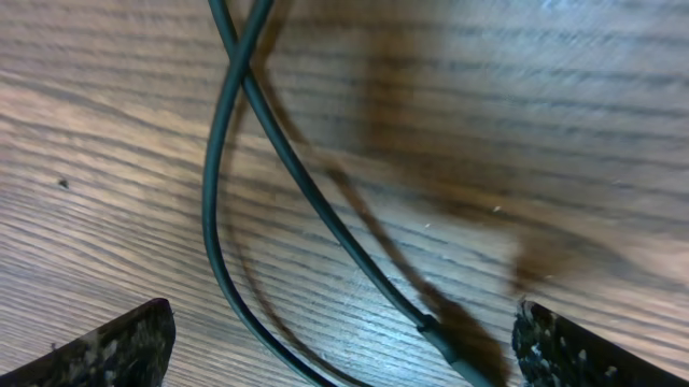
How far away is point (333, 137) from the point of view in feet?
0.323

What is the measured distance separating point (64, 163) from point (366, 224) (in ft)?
0.346

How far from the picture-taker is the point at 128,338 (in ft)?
0.247

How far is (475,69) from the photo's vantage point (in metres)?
0.086

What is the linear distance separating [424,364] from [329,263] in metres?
0.048

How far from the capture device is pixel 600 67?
0.265 ft

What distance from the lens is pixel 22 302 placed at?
146 millimetres

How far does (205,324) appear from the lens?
0.429ft

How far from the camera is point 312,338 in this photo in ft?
0.404

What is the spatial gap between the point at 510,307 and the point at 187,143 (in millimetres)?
111

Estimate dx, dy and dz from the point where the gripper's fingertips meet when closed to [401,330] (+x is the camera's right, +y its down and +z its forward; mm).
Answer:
(19, 11, 20)

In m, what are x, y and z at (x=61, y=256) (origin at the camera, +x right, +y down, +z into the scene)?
(-0.109, 0.024, 0.133)

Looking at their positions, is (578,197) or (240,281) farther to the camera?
(240,281)

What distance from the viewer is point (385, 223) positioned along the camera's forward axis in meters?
0.104

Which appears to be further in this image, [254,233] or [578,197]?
[254,233]

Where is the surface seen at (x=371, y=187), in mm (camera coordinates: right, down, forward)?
(8, -2, 101)

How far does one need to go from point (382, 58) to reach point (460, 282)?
68 millimetres

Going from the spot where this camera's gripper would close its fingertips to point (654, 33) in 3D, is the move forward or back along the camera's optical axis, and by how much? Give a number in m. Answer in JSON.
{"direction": "back", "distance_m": 0.018}

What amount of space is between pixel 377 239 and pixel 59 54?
0.112m

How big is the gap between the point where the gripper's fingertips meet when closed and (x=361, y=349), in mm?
33

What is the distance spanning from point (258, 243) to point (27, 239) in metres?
0.096

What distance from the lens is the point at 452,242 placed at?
0.334ft

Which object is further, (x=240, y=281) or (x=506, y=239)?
(x=240, y=281)

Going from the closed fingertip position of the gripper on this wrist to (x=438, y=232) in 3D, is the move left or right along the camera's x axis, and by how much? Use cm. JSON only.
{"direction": "right", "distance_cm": 2.8}

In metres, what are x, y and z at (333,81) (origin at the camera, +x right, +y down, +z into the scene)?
(-0.003, -0.030, 0.093)
